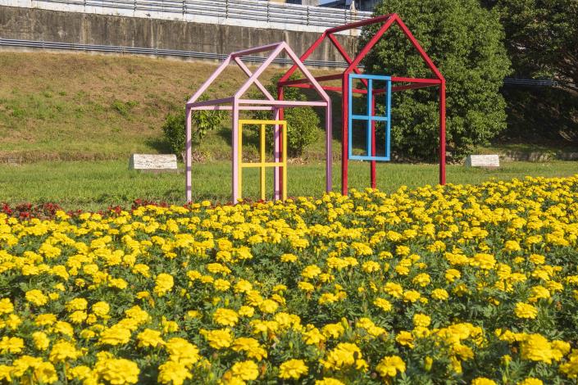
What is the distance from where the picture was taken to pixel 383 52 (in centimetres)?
2178

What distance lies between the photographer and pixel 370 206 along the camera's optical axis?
7535 mm

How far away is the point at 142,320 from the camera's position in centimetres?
332

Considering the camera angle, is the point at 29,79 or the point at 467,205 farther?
the point at 29,79

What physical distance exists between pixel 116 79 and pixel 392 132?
10.9 metres

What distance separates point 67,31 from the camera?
2561cm

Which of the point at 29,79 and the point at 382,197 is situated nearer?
the point at 382,197

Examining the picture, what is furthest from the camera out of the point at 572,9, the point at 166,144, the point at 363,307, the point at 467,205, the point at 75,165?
the point at 572,9

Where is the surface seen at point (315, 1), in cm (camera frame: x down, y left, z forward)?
(-1437, -197, 4753)

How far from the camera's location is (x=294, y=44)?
30297mm

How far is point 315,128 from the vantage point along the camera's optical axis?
20953 mm

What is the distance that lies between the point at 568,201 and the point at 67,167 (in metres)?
12.5

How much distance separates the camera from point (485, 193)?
30.6 feet

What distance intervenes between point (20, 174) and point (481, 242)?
11.6 meters

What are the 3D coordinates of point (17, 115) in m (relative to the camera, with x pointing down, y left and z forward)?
(-2.48, 8.76, 20.45)

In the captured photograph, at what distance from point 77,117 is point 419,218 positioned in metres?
17.3

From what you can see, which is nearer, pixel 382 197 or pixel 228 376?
pixel 228 376

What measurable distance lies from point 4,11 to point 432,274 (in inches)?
960

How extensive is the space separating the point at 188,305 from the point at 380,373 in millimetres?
1509

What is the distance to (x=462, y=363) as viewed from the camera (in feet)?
10.1

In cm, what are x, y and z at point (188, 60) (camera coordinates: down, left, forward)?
(-587, 443, 2808)

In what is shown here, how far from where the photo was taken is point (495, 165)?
19594 millimetres

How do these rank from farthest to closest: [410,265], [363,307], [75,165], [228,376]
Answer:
[75,165]
[410,265]
[363,307]
[228,376]
